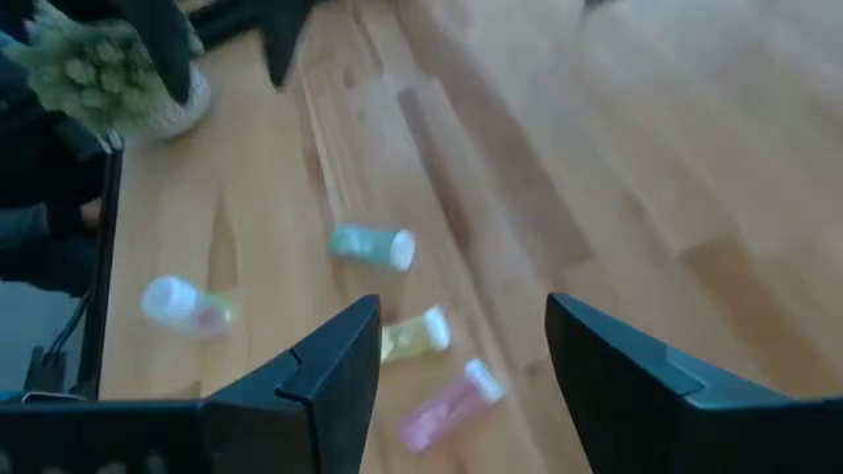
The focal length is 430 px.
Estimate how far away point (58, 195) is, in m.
0.870
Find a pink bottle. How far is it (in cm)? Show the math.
Location: (469, 395)
Opposite edges: (409, 448), (491, 374)
Apparent size = √((491 − 409)² + (448 − 374)²) = 110 px
True size ≈ 7.0 cm
Distance = focal length × true size / apparent size = 430 × 7.0 / 110 = 27.4 cm
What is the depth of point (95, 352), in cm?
36.4
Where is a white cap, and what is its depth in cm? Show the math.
Location: (402, 250)
Opposite edges: (402, 231), (402, 270)
Apparent size = 270 − 231 = 39 px
True size ≈ 3.0 cm
Distance = focal length × true size / apparent size = 430 × 3.0 / 39 = 33.1 cm
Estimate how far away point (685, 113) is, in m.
0.324
